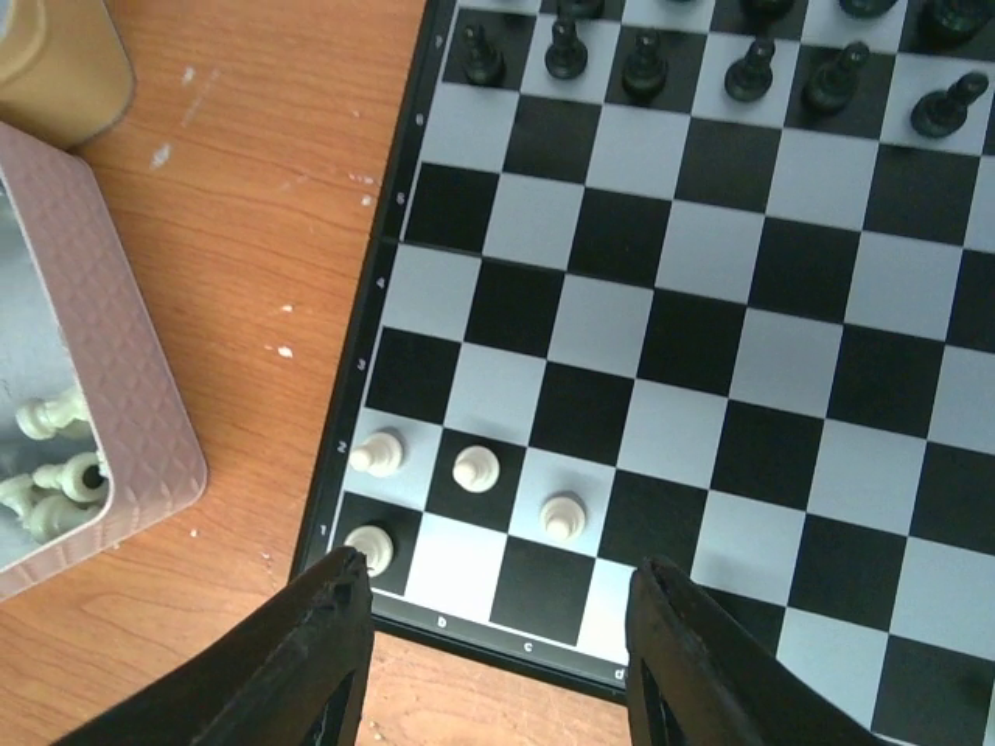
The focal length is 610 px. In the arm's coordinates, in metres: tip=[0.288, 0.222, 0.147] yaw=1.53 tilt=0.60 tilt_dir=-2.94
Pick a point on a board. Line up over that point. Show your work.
Board: pixel (703, 310)
Going straight down, the gripper lands at: (562, 498)
Gap right in the image ≈ 0.049 m
Gap up in the image ≈ 0.064 m
Image right, in the arm's axes = (cos(yaw), sin(yaw)) = (cos(1.53), sin(1.53)) = (0.041, 0.999)
Image up, in the arm's axes = (-sin(yaw), cos(yaw)) = (-0.999, 0.041)
Move = gap right * image right + gap up * image up = 0.049 * (0.041, 0.999) + 0.064 * (-0.999, 0.041) = (-0.062, 0.052) m
New position = tip + move = (0.288, 0.222) + (-0.062, 0.052) = (0.226, 0.274) m
Length of the move = sqrt((-0.062)^2 + 0.052^2) = 0.081 m
Lined up to begin with (within 0.02 m)? 0.081 >= 0.02, so no
